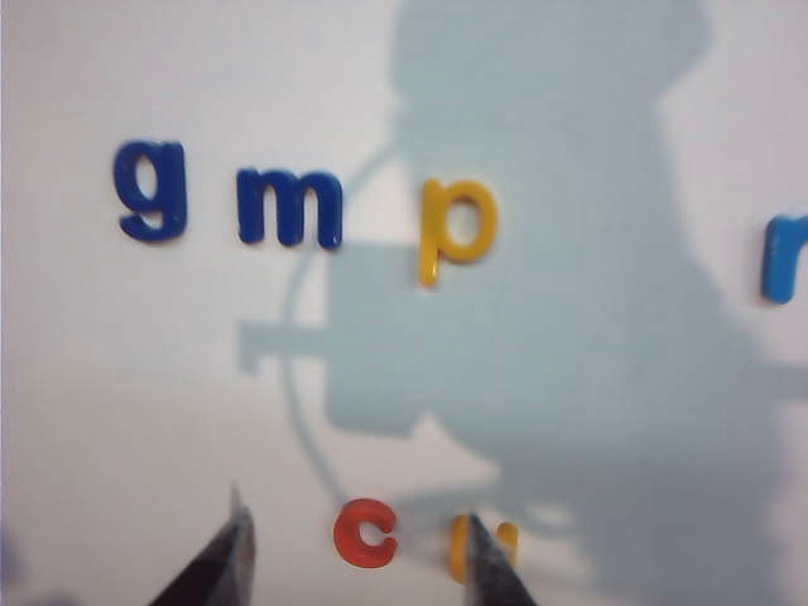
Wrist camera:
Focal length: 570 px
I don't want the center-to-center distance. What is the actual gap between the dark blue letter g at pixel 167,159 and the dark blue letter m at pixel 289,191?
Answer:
2.0cm
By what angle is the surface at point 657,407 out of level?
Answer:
0°
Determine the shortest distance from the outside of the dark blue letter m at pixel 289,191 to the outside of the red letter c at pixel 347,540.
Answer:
8.9cm
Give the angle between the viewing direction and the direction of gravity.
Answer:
17°
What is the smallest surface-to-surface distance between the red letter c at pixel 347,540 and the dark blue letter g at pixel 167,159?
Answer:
10.8cm
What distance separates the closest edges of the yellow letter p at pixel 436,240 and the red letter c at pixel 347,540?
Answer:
8.0cm
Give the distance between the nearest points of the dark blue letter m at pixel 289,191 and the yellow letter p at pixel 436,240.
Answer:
2.5cm
